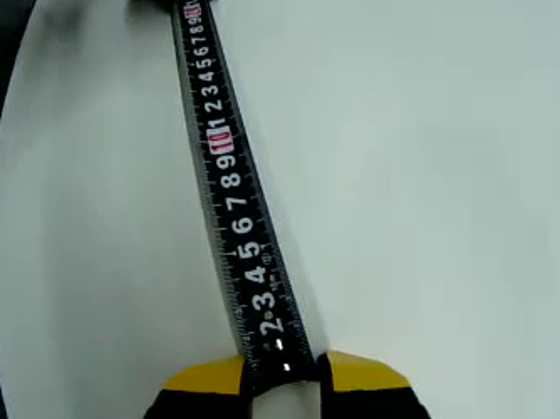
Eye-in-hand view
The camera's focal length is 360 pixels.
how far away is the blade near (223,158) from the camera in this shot 5.8 in
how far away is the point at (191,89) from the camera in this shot 6.5 in
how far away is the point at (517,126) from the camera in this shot 6.2 in
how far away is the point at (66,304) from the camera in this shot 5.8 in
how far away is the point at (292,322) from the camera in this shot 4.7 in
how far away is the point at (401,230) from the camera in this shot 5.7 in
